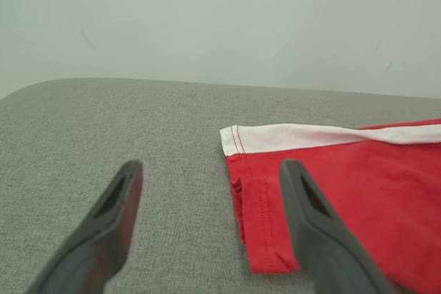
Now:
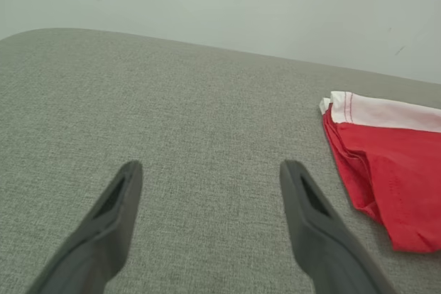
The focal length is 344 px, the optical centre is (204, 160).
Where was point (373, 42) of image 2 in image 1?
[360, 63]
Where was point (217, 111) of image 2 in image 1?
[216, 151]
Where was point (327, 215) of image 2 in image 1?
on the gripper
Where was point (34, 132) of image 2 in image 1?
[46, 188]
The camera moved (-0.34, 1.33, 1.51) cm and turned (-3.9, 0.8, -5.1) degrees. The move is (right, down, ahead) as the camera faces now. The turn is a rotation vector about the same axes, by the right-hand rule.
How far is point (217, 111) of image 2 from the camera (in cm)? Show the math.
Same point in image 1: (216, 151)
Lens distortion: small
Without the rotation = (216, 151) rotated by (3.9, -0.8, 5.1) degrees = (213, 128)
Disparity in y = 128 − 111 = 17 px
Pixels from centre = 128 − 160 = -32 px
Depth = (focal length × move down − pixels from centre × move ahead) ÷ disparity = (344 × 1.33 − (-32) × 1.51) ÷ 17 = (457.52 − (-48.32)) ÷ 17 = 505.84 ÷ 17 = 29.8 cm
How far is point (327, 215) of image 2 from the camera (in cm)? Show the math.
Same point in image 1: it moves with the camera, so can't triangulate
Estimated depth ≈ 8.4 cm
